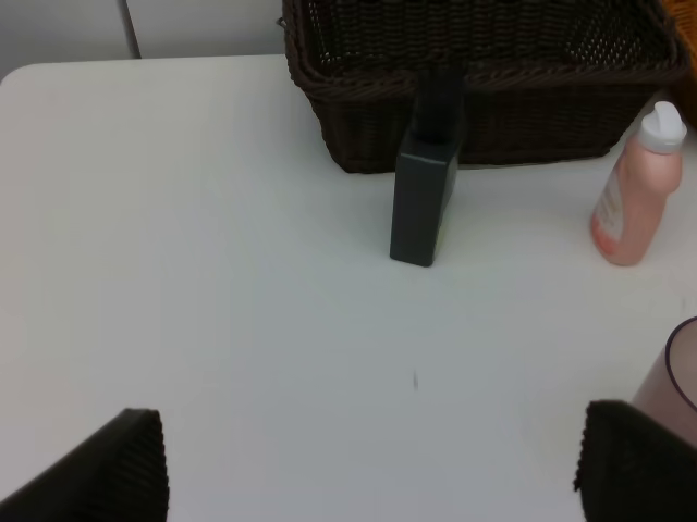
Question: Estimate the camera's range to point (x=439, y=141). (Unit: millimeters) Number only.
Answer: 413

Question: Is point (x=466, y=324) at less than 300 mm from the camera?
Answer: No

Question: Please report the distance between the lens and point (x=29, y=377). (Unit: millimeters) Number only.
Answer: 423

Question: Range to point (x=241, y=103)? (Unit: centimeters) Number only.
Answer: 60.9

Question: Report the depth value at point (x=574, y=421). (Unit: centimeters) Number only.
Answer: 40.8

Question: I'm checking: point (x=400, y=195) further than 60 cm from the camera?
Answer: No

